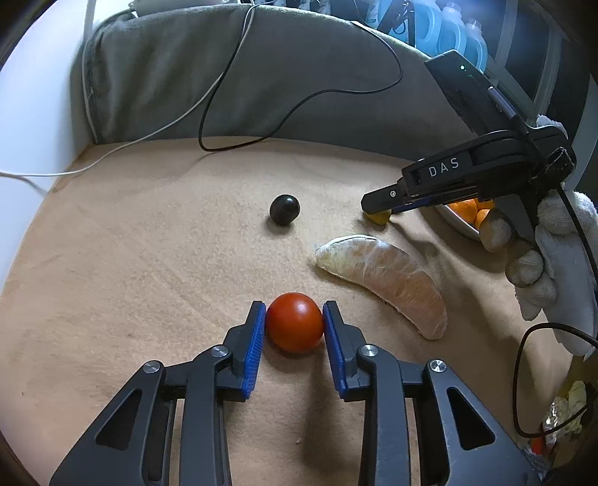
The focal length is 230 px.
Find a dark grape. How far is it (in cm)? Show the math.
Location: (284, 209)
Edge pixels: (272, 221), (296, 198)
Apparent span = √((296 - 272)² + (221 - 198)²) = 33 px
Physical span ≈ 2.5 cm
Depth = focal length × physical span / apparent span = 230 × 2.5 / 33 = 17.4 cm
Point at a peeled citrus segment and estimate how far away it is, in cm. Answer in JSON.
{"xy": [389, 274], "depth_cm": 14.7}
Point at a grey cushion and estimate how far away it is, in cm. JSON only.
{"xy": [261, 75], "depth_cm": 22.1}
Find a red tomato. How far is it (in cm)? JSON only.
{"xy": [295, 322], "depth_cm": 10.6}
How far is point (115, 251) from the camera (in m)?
0.132
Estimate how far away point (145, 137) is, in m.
0.242
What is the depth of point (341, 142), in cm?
30.6
